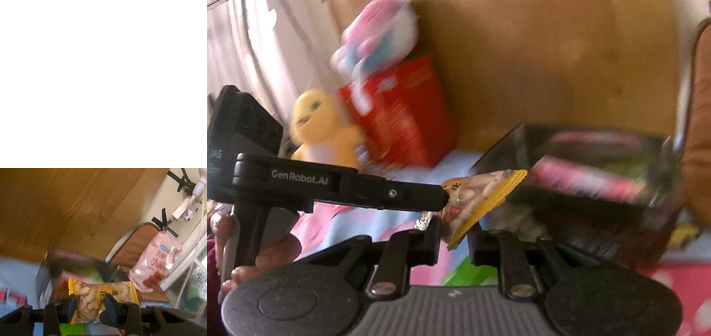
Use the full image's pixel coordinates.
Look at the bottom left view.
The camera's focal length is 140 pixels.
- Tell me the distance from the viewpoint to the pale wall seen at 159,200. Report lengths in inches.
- That's 16.1 inches.
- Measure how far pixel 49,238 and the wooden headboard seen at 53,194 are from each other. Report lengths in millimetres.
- Close to 121 millimetres.
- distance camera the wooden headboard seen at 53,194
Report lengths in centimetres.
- Close to 26.9 centimetres.
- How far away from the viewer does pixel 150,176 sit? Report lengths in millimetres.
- Around 316 millimetres.
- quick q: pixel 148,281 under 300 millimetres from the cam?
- No
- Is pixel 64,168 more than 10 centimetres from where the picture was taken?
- Yes
